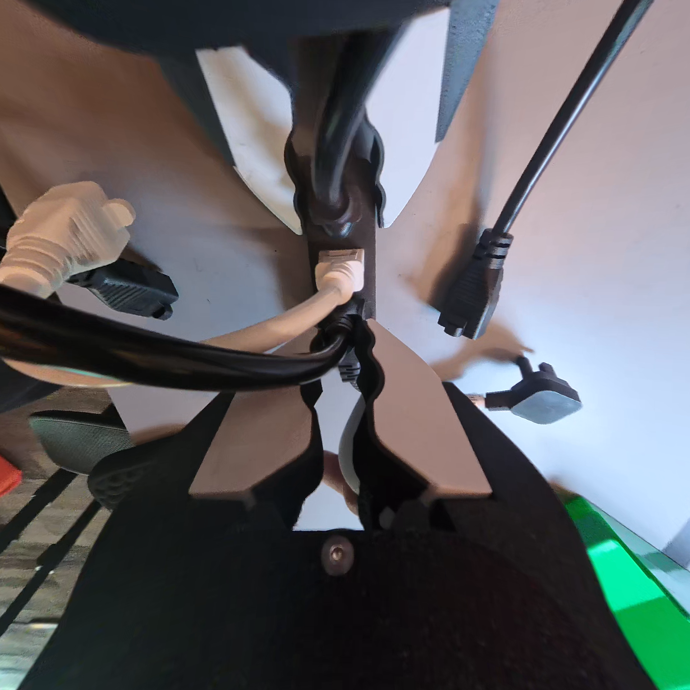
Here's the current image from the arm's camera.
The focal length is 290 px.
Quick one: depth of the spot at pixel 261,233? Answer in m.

Approximately 0.183 m

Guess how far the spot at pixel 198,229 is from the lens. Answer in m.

Approximately 0.183 m

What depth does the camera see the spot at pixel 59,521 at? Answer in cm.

Approximately 159.5 cm

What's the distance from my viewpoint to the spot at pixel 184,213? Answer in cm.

Approximately 17.9 cm

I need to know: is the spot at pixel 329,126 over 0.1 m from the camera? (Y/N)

N

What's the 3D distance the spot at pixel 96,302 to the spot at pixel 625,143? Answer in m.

Approximately 0.342 m

